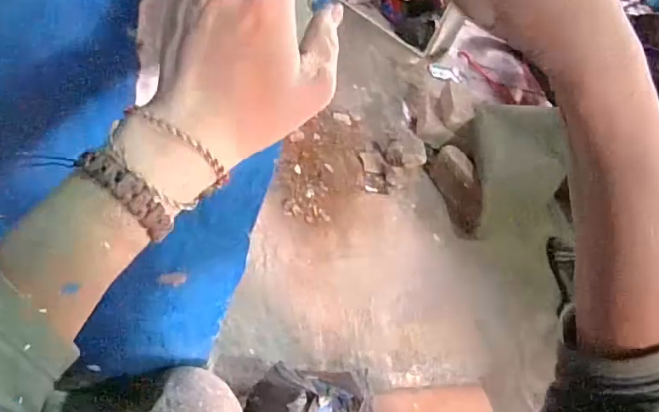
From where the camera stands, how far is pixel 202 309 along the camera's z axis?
63.0 centimetres

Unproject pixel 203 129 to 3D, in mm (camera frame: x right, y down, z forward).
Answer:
(-56, -35, 229)

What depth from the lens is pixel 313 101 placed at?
24.5cm

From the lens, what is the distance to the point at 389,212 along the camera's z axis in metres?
1.297

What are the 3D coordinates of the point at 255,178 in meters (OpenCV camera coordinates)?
(-0.068, -0.025, 0.482)

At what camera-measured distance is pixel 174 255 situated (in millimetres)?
531

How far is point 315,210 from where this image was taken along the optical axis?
1194mm

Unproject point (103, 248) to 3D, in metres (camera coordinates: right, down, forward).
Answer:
(-0.099, 0.019, 0.216)

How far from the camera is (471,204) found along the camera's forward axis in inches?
54.19

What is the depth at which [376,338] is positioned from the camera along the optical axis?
3.434 ft

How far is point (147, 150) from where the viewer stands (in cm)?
22.0

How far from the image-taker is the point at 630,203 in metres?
0.176
